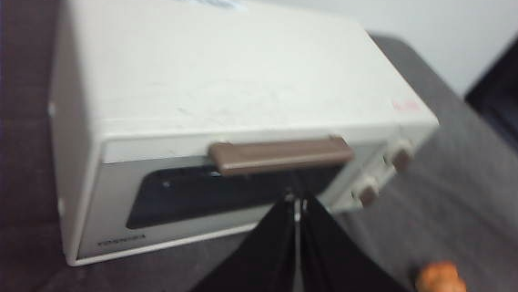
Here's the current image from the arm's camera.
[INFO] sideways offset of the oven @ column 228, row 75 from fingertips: 63 millimetres left
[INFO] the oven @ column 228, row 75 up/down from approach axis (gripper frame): 34 millimetres down
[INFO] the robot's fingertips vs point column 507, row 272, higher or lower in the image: higher
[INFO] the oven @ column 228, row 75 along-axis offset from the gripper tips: 247 millimetres
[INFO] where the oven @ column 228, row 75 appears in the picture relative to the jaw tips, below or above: above
